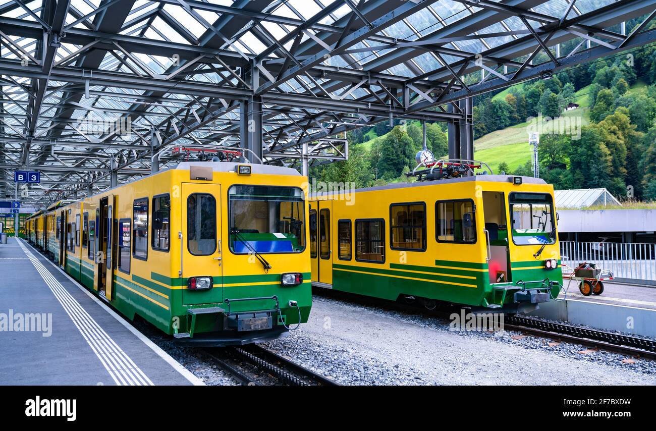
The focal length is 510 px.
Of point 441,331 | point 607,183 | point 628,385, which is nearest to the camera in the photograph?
point 628,385

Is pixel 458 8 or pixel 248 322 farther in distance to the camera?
pixel 458 8

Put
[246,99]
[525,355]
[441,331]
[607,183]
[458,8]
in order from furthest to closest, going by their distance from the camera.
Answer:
[607,183], [246,99], [458,8], [441,331], [525,355]

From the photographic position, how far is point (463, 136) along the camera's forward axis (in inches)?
738

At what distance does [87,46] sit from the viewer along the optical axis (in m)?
11.9

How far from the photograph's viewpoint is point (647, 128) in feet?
203

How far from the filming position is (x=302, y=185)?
26.1 feet

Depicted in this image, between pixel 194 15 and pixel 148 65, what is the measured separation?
4109 millimetres

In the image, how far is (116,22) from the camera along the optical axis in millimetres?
11750

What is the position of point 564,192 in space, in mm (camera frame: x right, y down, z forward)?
(15074, -1496, 32250)

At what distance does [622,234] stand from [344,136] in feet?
49.4

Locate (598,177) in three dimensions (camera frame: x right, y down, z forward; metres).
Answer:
(31.20, -4.39, 58.28)

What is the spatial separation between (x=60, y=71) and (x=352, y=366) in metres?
11.0

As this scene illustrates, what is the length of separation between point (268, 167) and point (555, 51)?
944cm

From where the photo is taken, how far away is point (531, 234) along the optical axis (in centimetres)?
1029

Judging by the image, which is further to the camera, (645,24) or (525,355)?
(645,24)

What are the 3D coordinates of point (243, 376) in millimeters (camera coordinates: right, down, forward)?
(-1059, 2026, 6375)

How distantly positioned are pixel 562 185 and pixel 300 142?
4695 cm

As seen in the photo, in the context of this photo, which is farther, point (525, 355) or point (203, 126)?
point (203, 126)

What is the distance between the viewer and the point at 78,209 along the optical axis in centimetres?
1576

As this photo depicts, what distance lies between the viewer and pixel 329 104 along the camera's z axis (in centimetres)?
1662

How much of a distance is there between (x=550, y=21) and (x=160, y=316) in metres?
10.6

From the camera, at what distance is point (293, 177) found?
7902 mm
